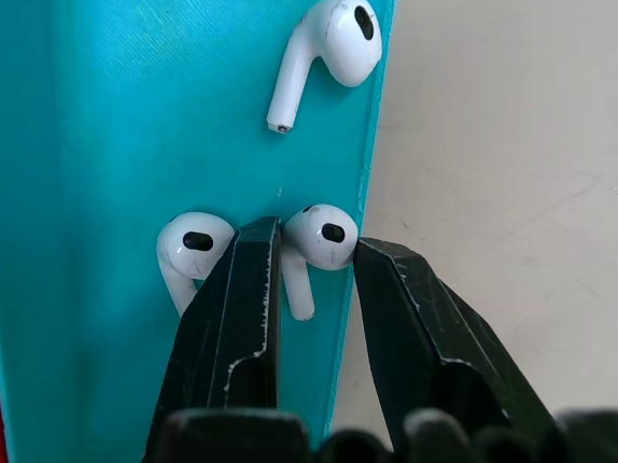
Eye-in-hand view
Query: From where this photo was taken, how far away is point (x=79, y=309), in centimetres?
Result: 10.6
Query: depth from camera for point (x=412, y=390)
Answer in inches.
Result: 2.7
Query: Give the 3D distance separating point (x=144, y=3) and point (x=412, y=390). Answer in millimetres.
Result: 93
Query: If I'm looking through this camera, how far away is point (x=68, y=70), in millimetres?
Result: 90
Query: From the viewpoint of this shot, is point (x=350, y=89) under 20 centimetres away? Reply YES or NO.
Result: YES
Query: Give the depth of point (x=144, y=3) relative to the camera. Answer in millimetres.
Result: 90
